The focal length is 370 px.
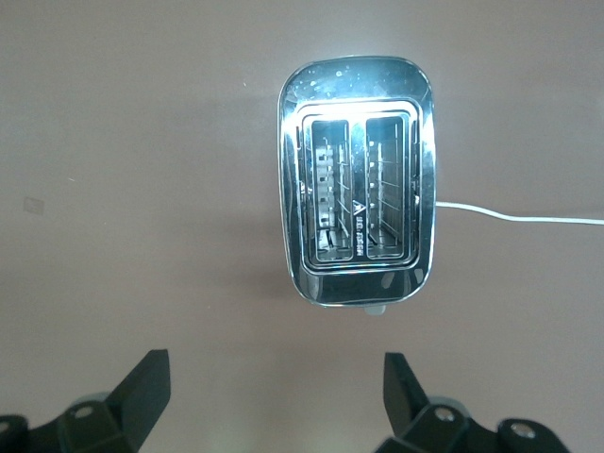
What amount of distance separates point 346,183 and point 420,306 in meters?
0.30

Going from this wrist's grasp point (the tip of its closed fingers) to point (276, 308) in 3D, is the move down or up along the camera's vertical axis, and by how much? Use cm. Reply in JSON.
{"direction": "down", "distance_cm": 6.8}

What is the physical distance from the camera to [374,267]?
37.9 centimetres

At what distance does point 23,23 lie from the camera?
49.7cm

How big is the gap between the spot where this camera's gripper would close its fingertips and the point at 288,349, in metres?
0.45

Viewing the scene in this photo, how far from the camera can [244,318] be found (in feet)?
1.91

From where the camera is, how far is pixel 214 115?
52.3 centimetres

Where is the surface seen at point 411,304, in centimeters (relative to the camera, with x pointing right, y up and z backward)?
(17.1, -12.2, -58.1)

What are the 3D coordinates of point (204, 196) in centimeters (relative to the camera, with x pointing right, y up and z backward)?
(-14.9, 4.7, -54.5)

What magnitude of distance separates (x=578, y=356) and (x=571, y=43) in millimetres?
488

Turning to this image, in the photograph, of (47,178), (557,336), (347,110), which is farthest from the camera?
(557,336)

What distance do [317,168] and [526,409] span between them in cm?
56.8

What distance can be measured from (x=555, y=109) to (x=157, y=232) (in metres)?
0.62

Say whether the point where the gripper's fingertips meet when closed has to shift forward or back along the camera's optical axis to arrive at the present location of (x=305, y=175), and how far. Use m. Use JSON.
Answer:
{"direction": "forward", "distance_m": 0.195}

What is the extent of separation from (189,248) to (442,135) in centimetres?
41.4

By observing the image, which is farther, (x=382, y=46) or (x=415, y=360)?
(x=415, y=360)

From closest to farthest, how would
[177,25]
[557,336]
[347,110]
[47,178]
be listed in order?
[347,110]
[177,25]
[47,178]
[557,336]

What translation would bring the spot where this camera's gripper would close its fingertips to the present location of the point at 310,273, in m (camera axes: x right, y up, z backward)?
(0.018, 0.013, -0.215)

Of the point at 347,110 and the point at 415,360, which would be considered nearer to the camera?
the point at 347,110

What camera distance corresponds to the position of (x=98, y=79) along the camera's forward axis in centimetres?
51.1

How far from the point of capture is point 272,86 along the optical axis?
20.33 inches

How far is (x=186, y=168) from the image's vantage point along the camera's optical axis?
0.54 m

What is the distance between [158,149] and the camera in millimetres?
531

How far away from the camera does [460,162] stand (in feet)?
1.77

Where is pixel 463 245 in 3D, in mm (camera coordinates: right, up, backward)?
(247, -28, -563)

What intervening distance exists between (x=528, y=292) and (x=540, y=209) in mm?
134
